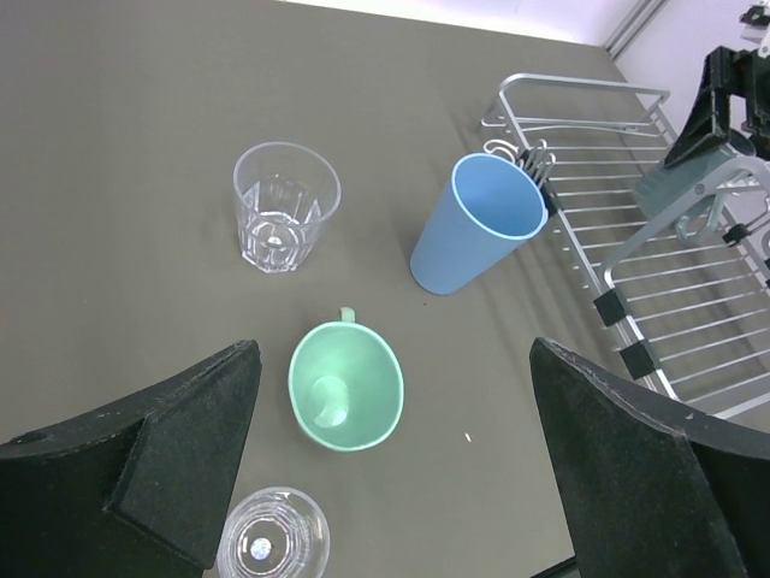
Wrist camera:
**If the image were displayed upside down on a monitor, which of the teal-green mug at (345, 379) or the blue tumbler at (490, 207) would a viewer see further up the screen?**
the teal-green mug

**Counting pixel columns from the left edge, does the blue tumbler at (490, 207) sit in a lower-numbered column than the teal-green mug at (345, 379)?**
no

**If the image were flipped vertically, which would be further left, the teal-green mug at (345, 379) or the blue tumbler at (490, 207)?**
the teal-green mug

